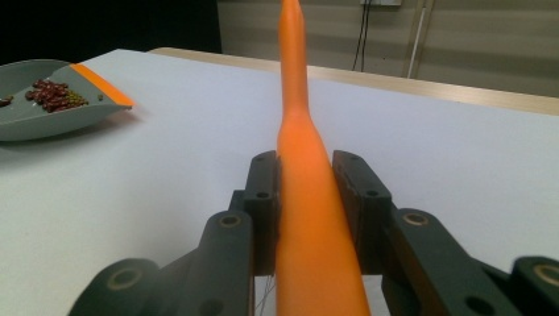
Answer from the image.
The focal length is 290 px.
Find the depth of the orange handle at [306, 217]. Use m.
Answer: 0.084
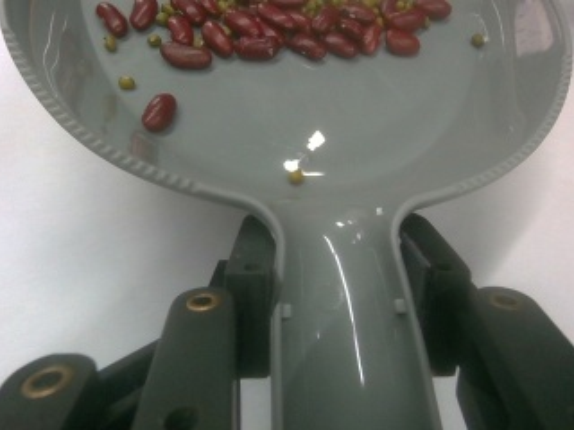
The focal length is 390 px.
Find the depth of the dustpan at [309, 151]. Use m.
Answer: 0.113
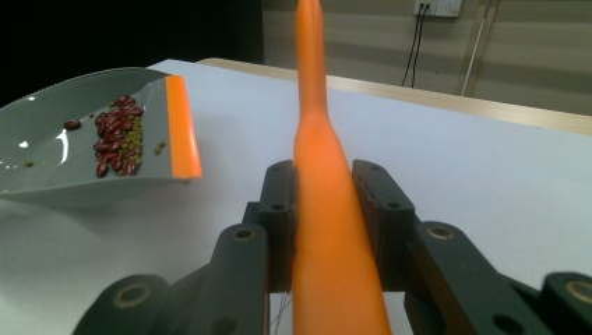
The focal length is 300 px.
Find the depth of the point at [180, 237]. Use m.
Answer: 0.210
